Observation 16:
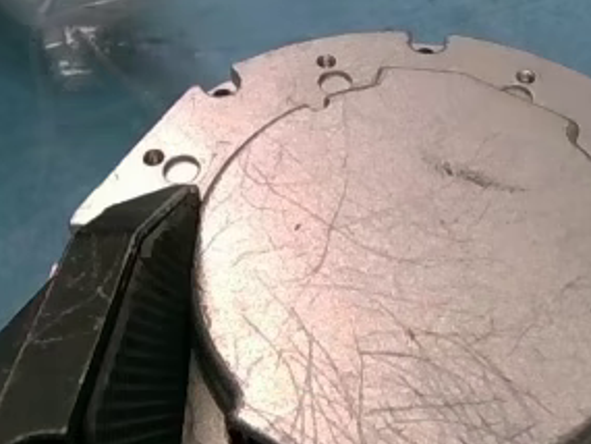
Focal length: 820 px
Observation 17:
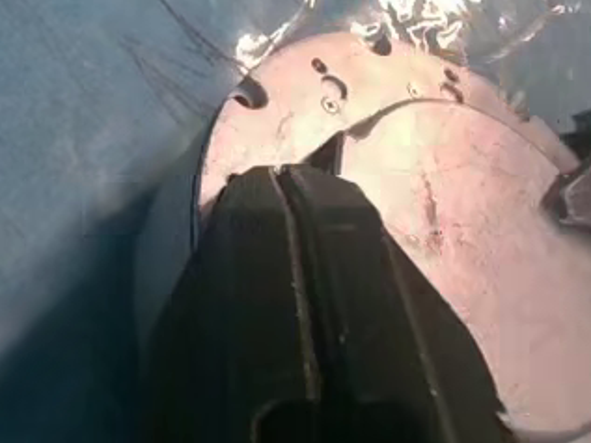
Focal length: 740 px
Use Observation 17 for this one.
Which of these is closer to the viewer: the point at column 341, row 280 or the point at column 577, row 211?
the point at column 341, row 280

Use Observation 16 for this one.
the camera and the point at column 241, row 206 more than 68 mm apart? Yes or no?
yes

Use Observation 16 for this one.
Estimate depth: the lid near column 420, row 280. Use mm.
92 mm

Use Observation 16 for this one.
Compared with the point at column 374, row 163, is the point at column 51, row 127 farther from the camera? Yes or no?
yes

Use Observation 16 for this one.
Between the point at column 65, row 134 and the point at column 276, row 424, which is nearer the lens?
the point at column 276, row 424

